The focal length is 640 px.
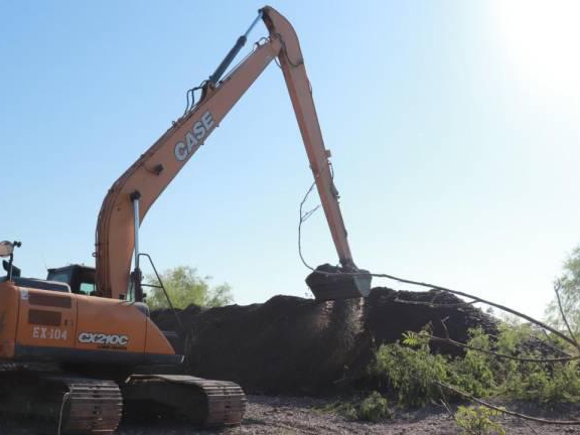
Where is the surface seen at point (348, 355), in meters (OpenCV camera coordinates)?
(1.22, 2.88, 13.29)

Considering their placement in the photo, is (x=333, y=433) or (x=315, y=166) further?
(x=315, y=166)

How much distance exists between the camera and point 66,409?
7.07 m

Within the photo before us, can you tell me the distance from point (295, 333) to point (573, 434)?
271 inches

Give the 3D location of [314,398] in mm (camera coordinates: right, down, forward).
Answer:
(485, 3545, 12569)

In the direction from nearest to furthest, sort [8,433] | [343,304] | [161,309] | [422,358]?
[8,433]
[422,358]
[343,304]
[161,309]

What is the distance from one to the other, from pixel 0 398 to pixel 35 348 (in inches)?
72.6

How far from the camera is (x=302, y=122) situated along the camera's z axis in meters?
12.0

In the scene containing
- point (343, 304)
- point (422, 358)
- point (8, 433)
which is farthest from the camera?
point (343, 304)

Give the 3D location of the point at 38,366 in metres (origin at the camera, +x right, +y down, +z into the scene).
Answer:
(-3.60, 2.13, 9.33)

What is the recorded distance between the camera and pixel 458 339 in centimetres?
1342

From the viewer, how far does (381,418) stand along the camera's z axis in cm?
1009

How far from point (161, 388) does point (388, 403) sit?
4308 mm

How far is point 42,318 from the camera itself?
24.7ft

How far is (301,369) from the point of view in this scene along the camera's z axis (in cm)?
1325

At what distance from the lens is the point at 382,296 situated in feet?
50.0

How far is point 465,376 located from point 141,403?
5.42 metres

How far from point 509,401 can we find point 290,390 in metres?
4.51

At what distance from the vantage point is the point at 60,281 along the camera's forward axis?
369 inches

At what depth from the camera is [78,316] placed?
778 centimetres

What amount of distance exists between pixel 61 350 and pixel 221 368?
7.17 meters

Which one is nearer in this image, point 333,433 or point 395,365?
point 333,433

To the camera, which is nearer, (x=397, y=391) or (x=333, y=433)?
(x=333, y=433)
